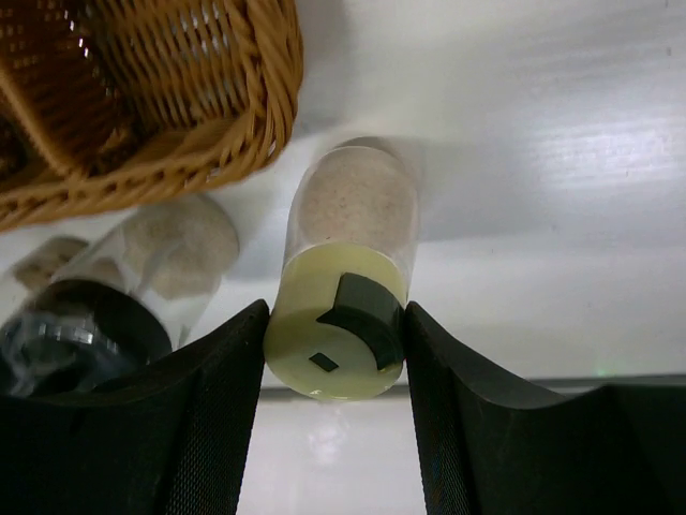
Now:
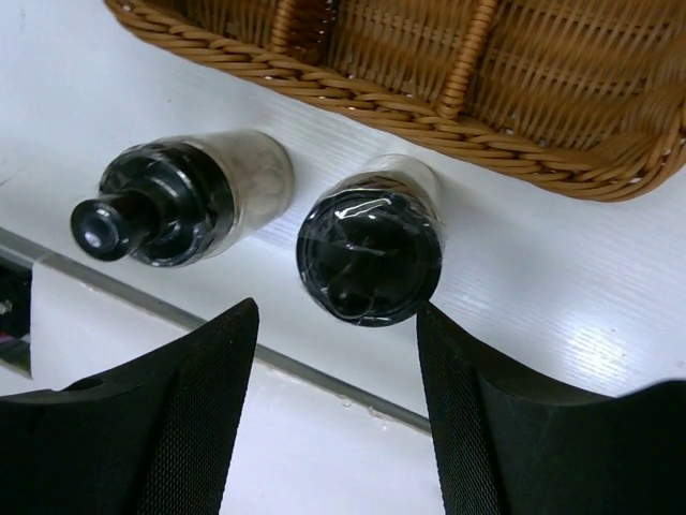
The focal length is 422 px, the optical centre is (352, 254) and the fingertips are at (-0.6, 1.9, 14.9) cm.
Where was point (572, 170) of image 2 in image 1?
[209, 159]
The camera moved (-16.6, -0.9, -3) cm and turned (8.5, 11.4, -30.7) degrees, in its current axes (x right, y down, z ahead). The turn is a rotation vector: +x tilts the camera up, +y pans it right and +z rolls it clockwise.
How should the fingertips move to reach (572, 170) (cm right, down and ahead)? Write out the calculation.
Same point in image 1: (209, 159)
Lens distortion: small
Corrected for the turn = (209, 159) rotated by (-8.5, -11.4, 30.7) degrees = (176, 132)
Parallax in x = 176 - 572 = -396 px
Pixels from centre = 176 - 352 = -176 px
Depth = (focal length × move right - pixels from centre × move ahead) / parallax = (422 × (-16.6) - (-176) × (-3)) / (-396) = (-7005.2 - 528) / (-396) = -7533.2 / (-396) = 19.0 cm
Right of the camera = (x - centre x) × depth / focal length = (572 - 352) × 19.0 / 422 = 9.9 cm
Down from the camera = (y - centre y) × depth / focal length = (170 - 254) × 19.0 / 422 = -3.8 cm
From the fingertips = (right, down, depth) - fingertips = (9.9, -3.8, 19.0) - (-0.6, 1.9, 14.9) = (10.5, -5.7, 4.1) cm
Would closing now pinch that exact spot? no
